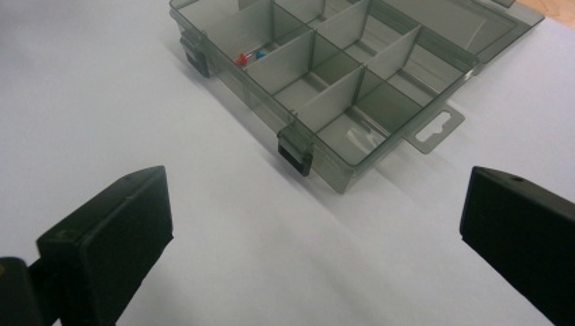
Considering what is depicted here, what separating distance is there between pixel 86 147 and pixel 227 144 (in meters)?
0.10

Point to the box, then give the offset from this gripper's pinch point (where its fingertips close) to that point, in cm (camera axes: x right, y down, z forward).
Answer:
(353, 136), offset (3.9, -2.6, 10.2)

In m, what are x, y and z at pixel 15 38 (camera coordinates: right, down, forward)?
(-0.243, -0.111, 0.263)

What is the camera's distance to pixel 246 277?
0.551 feet

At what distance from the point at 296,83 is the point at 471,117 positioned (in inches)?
5.44

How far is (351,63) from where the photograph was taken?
0.20m

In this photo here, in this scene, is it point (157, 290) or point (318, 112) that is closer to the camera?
point (157, 290)

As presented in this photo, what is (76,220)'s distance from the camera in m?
0.06

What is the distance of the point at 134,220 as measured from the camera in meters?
0.07

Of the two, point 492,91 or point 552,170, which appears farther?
point 492,91

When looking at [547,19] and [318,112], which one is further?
[547,19]

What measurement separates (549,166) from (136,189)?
0.26 m

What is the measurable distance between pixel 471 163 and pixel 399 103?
7.0 cm

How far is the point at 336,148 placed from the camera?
20.9 centimetres

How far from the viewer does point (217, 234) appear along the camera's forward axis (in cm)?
18.0

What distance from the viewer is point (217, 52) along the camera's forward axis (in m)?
0.20

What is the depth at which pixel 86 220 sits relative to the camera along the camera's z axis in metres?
0.06

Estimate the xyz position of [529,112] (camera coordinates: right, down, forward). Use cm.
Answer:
(19.0, -4.0, 22.9)
